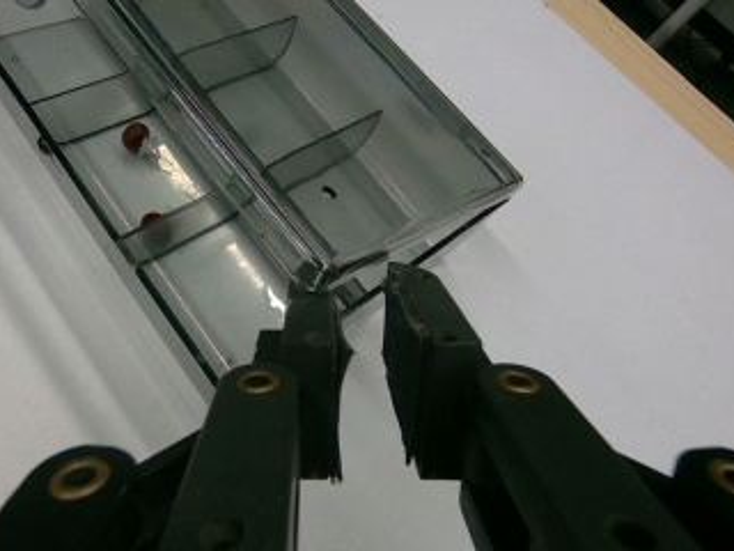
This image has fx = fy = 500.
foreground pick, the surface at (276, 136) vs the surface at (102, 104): the surface at (102, 104)
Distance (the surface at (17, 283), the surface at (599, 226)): 0.257 m
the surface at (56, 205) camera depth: 0.169 m
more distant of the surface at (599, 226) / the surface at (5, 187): the surface at (599, 226)
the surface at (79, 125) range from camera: 0.175 m
